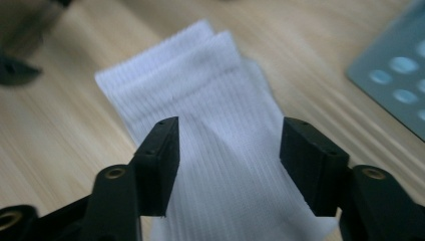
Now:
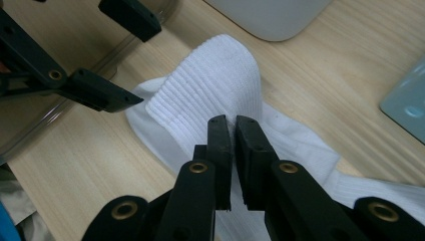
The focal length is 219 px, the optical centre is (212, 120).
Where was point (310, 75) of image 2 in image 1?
[266, 37]
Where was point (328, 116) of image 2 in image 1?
[284, 86]
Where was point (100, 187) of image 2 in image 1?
[24, 174]
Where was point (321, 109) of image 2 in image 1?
[277, 78]
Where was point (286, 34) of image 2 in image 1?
out of view
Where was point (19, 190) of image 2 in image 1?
out of view
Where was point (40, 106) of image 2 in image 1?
out of view
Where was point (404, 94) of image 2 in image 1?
[368, 55]
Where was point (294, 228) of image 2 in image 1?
on the gripper
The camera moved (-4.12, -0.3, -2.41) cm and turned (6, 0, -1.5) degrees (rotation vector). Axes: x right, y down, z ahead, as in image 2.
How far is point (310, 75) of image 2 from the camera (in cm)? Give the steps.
In image 1: (266, 37)
Lens distortion: small
Without the rotation = (266, 37) rotated by (-6, 0, 1.5) degrees = (266, 64)
Shift in x = 266 - 310 = -44 px
Pixels from centre = 266 - 212 = 54 px
Depth = (focal length * move right - pixels from centre * move ahead) / shift = (219 * (-4.12) - 54 * (-2.41)) / (-44) = (-902.28 - (-130.14)) / (-44) = -772.14 / (-44) = 17.5 cm
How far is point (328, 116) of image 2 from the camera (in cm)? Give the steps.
In image 1: (284, 86)
Lens distortion: small
Without the rotation = (284, 86) rotated by (-6, 0, 1.5) degrees = (284, 111)
Shift in x = 284 - 328 = -44 px
Pixels from centre = 284 - 212 = 72 px
Depth = (focal length * move right - pixels from centre * move ahead) / shift = (219 * (-4.12) - 72 * (-2.41)) / (-44) = (-902.28 - (-173.52)) / (-44) = -728.76 / (-44) = 16.6 cm
